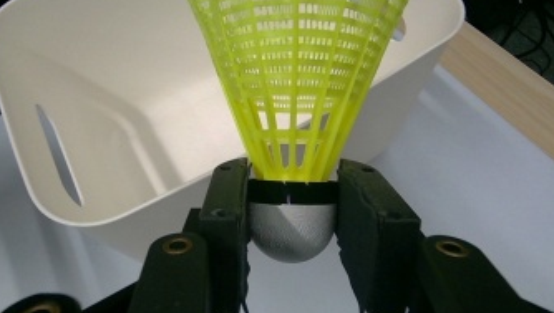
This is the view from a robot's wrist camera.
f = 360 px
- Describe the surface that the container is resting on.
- A smooth white surface
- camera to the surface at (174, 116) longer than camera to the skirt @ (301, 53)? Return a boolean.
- true
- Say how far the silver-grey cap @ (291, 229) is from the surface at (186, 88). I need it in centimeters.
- Around 29 centimetres.
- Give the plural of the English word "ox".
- Oxen
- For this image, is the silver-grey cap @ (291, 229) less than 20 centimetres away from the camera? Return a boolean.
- true
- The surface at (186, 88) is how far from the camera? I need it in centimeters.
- About 36 centimetres from the camera.
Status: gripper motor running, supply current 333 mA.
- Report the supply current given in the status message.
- The supply current is 333 mA.
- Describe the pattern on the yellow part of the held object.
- An open mesh with lengthwise ribs
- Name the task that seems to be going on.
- Moving a shuttlecock with a gripper
